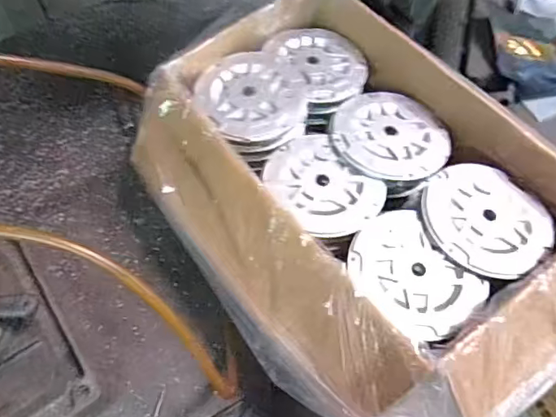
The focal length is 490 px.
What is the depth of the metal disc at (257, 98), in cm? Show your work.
Endpoints: (192, 99), (307, 99)
True span: about 14.2 cm
Span in pixels = 307 - 192 = 115 px
Distance from the camera = focal length * true span / span in pixels = 490 * 14.2 / 115 = 60.5 cm
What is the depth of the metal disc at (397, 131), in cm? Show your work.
Endpoints: (330, 138), (450, 138)
True span: about 14.6 cm
Span in pixels = 450 - 330 = 120 px
Distance from the camera = focal length * true span / span in pixels = 490 * 14.6 / 120 = 59.6 cm
